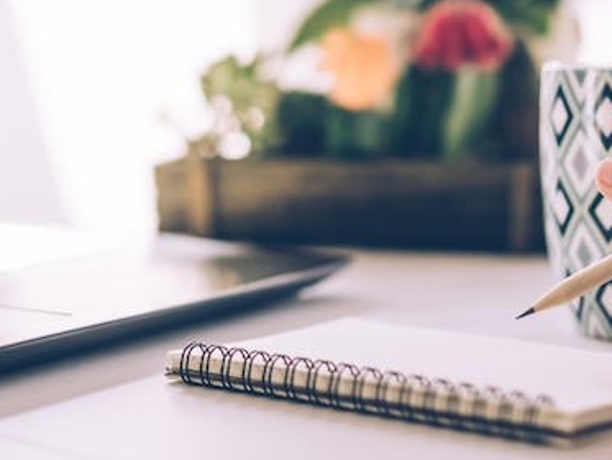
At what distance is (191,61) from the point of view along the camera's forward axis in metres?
1.57

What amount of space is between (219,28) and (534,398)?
53.9 inches

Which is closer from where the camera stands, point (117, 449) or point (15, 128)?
point (117, 449)

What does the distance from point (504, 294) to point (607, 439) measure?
0.32 m

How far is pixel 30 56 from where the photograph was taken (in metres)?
1.29

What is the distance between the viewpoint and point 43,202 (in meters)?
1.35

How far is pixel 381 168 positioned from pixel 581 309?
1.13 ft

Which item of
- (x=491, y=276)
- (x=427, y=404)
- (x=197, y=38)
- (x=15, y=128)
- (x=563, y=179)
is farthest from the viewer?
(x=197, y=38)

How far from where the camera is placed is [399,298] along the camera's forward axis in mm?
703

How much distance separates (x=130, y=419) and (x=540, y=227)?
0.53 meters

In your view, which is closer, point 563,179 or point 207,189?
point 563,179

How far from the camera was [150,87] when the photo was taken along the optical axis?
148cm

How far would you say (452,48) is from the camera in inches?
34.6

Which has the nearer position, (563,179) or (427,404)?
(427,404)

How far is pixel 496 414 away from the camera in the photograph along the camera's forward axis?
0.38 metres

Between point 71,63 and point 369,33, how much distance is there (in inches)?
21.4

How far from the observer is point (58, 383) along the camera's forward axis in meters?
0.49

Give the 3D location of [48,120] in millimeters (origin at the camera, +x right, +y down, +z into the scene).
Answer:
(-341, -145, 1327)

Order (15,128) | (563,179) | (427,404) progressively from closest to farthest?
(427,404) → (563,179) → (15,128)

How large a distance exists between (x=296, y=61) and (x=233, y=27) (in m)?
0.12

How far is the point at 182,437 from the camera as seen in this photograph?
0.40 metres

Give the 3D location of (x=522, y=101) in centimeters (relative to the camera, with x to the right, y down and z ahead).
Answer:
(20, -12, 90)

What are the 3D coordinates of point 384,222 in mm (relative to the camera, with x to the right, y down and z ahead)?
(73, -7, 901)
